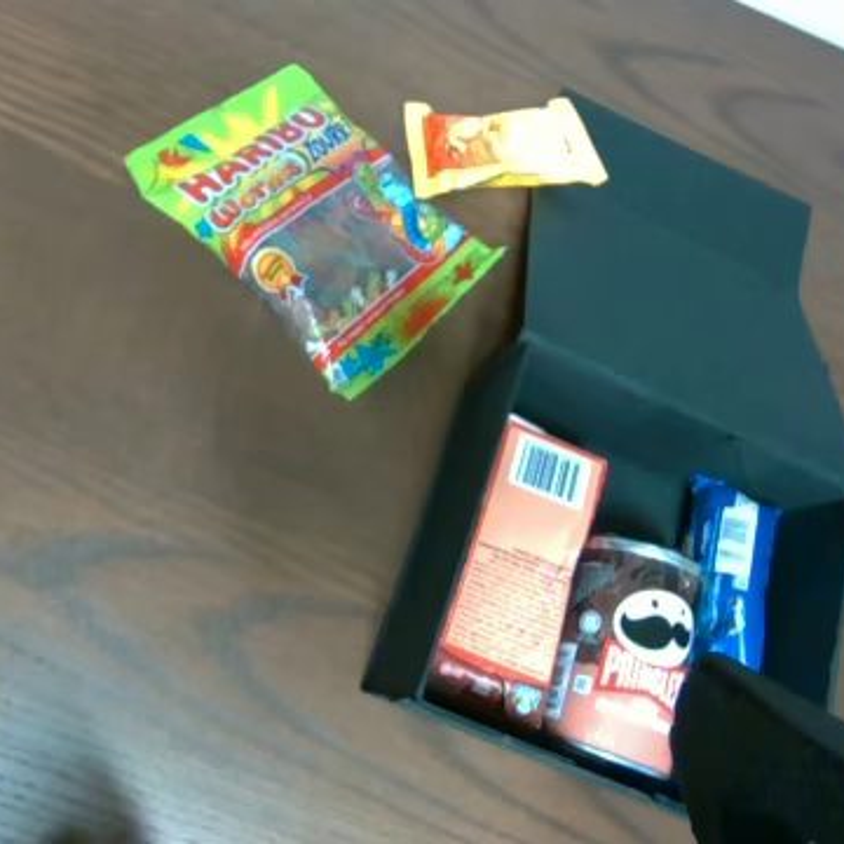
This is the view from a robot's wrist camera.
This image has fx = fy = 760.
how much sideways and how much vertical for the gripper to target the small orange-yellow packet
Answer:
right: 12.7 cm, up: 1.8 cm
How far is the fingertip position from the box @ (659, 366)?
Answer:
about 35.2 cm
How far ahead along the tool axis is the small orange-yellow packet from the TCP?
Answer:
about 42.9 cm
